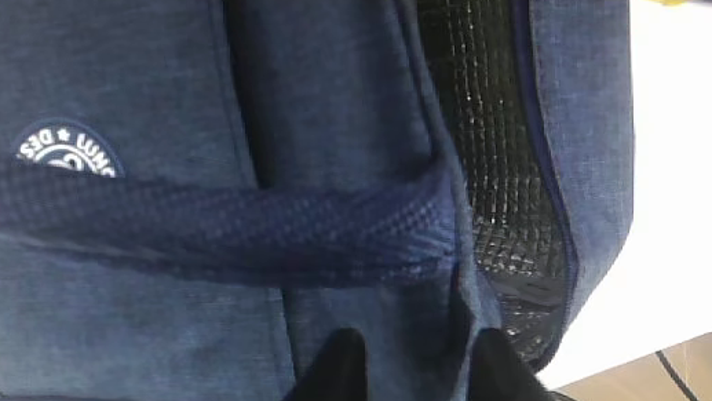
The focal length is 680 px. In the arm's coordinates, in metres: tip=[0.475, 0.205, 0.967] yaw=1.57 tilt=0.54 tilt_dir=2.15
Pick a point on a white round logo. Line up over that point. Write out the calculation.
White round logo: at (68, 145)
Spot straight below the gripper: (419, 378)
Offset right in the picture ≈ -0.054 m
Offset up in the picture ≈ 0.041 m
Picture right, in the arm's axes = (cos(yaw), sin(yaw)) = (cos(1.57), sin(1.57)) = (0.001, 1.000)
Picture up, in the arm's axes = (-sin(yaw), cos(yaw)) = (-1.000, 0.001)
Move = offset right × picture right + offset up × picture up = -0.054 × (0.001, 1.000) + 0.041 × (-1.000, 0.001) = (-0.041, -0.054) m
Target = tip + move = (0.475, 0.205) + (-0.041, -0.054) = (0.434, 0.151) m
Length of the move = √((-0.041)² + (-0.054)²) = 0.068 m
Already lined up (within 0.02 m)? 0.068 ≥ 0.02, so no
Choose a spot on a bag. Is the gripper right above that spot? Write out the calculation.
Bag: at (150, 36)
Spot straight below the gripper: (419, 378)
Offset right in the picture ≈ -0.036 m
Offset up in the picture ≈ 0.066 m
Picture right, in the arm's axes = (cos(yaw), sin(yaw)) = (cos(1.57), sin(1.57)) = (0.001, 1.000)
Picture up, in the arm's axes = (-sin(yaw), cos(yaw)) = (-1.000, 0.001)
Move = offset right × picture right + offset up × picture up = -0.036 × (0.001, 1.000) + 0.066 × (-1.000, 0.001) = (-0.066, -0.036) m
Target = tip + move = (0.475, 0.205) + (-0.066, -0.036) = (0.409, 0.169) m
Length of the move = √((-0.066)² + (-0.036)²) = 0.075 m
Lined up (within 0.02 m)? 0.075 ≥ 0.02, so no
